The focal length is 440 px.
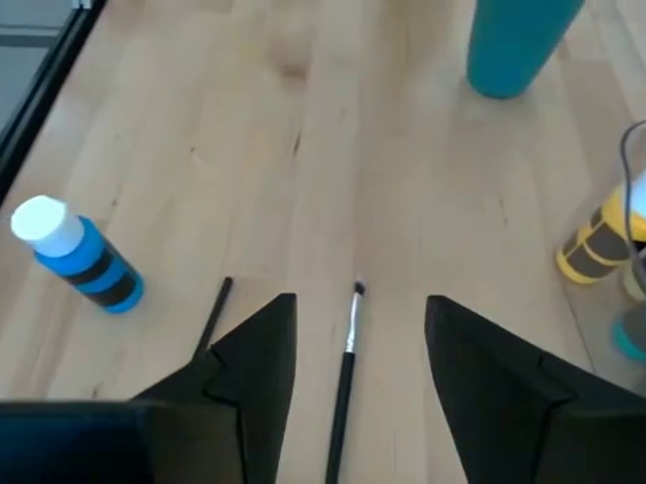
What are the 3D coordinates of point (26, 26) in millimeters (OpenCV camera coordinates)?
(-316, -230, 462)

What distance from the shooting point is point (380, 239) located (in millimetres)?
323

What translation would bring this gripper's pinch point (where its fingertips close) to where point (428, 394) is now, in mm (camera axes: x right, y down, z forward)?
(54, 76, 161)

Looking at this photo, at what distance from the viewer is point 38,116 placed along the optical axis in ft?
1.295

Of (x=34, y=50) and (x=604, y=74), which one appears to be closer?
(x=604, y=74)

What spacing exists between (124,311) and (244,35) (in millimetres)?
298

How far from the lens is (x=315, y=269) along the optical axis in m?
0.313

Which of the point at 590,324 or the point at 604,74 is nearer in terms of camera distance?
the point at 590,324

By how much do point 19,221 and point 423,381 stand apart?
243 millimetres

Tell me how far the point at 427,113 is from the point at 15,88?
0.387m

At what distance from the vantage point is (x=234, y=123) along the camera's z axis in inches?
15.06

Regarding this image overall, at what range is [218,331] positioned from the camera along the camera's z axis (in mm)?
292

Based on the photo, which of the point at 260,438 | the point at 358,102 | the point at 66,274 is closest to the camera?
the point at 260,438

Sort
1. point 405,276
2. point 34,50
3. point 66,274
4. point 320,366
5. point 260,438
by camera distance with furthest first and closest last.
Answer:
point 34,50 → point 405,276 → point 320,366 → point 66,274 → point 260,438

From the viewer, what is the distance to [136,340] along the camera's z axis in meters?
0.291

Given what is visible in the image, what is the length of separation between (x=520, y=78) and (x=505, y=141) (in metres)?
0.056

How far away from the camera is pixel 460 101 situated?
389 millimetres

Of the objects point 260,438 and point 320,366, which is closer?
point 260,438

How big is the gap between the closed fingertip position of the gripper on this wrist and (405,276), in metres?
0.205

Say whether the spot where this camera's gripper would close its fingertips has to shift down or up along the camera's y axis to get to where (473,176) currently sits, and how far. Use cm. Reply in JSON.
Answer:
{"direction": "up", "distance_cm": 7.0}

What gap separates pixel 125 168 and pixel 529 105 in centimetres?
35.3

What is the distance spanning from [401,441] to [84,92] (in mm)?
404

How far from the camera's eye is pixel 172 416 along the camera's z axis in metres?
0.040

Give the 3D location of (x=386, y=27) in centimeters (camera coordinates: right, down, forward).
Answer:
(6.5, -21.8, 44.1)

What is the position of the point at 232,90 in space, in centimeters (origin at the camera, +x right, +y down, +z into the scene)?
(-8.4, -14.0, 40.2)

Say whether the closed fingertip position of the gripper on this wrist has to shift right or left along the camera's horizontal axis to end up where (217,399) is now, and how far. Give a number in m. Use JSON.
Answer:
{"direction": "left", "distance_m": 0.025}

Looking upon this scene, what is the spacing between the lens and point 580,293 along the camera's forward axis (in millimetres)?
299
